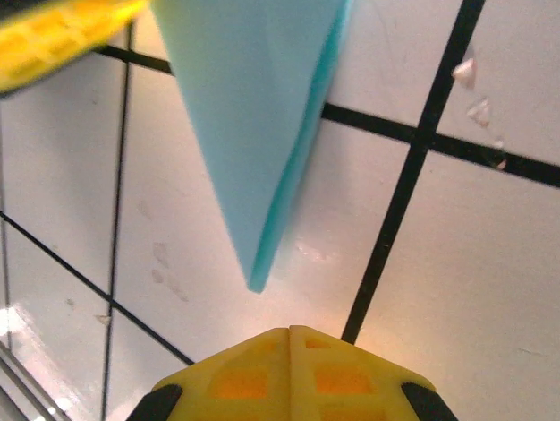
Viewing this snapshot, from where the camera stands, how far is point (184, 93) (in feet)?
0.35

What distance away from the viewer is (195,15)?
0.10m

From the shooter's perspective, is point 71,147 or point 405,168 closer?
point 405,168

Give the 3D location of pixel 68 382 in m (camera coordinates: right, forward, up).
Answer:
(-0.117, 0.193, -0.095)

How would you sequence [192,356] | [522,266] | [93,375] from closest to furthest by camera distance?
[522,266] → [192,356] → [93,375]

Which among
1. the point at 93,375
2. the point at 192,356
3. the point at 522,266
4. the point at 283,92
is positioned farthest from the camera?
the point at 93,375

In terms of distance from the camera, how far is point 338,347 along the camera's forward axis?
76 mm

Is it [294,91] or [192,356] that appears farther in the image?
[192,356]

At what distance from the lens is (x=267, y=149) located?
0.313ft

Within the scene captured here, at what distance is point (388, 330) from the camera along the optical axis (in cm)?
8.7

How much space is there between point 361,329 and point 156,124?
9.1cm

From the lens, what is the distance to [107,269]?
0.493ft

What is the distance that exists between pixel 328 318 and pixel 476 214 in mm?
46

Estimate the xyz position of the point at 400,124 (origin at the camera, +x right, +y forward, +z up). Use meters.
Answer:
(0.026, 0.077, 0.019)

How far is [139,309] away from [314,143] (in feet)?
0.34

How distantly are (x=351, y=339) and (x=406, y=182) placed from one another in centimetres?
4.4

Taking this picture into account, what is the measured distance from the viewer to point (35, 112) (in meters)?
0.16

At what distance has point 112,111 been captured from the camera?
13.0 centimetres

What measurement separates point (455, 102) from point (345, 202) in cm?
3.2

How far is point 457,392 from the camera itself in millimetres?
81

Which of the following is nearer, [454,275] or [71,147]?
[454,275]

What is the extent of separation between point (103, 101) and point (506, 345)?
0.14m

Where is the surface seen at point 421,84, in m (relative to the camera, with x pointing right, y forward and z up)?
(0.030, 0.074, 0.026)
